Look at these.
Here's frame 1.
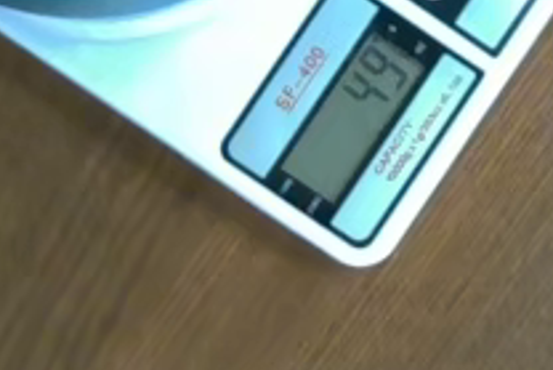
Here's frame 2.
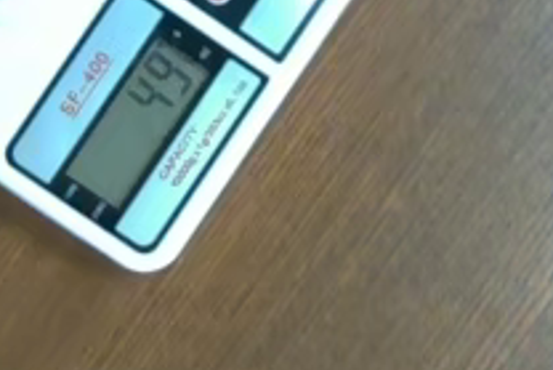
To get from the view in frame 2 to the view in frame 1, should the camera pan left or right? left
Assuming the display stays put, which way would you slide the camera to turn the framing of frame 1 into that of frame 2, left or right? right
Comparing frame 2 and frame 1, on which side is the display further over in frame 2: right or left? left
